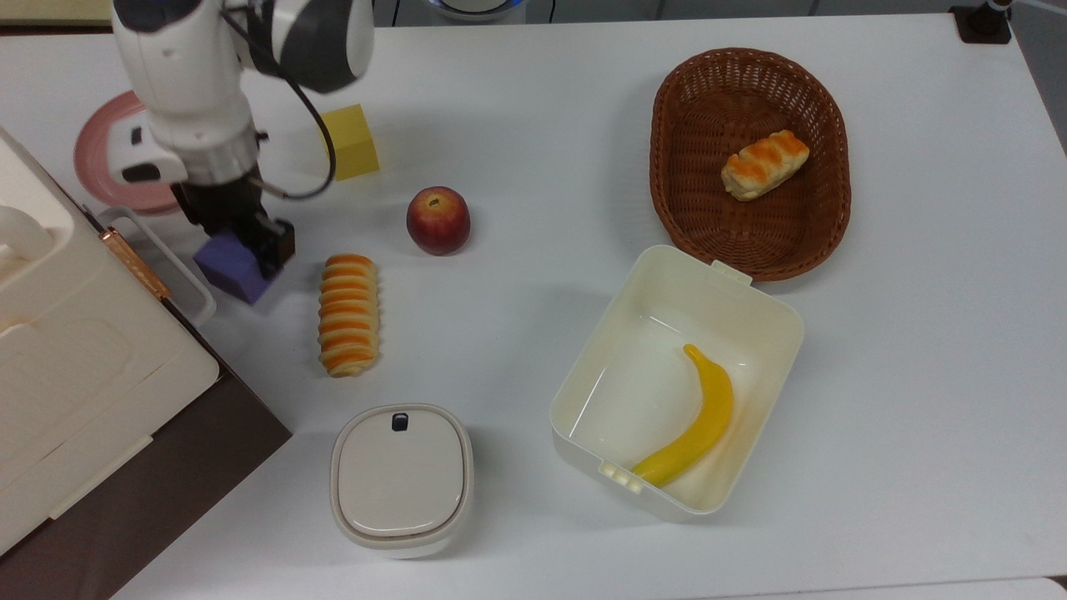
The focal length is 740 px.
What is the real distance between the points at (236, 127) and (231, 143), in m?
0.016
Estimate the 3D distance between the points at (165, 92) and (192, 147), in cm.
6.4
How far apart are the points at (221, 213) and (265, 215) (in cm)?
4.8
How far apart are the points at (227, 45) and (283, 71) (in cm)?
6.4
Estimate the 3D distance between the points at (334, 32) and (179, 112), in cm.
14.3
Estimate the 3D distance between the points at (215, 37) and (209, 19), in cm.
1.5
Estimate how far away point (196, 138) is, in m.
0.637
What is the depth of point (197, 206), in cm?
72.4
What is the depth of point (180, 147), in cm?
64.5
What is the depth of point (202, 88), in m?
0.598
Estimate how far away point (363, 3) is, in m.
0.649
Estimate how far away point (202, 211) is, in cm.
72.7
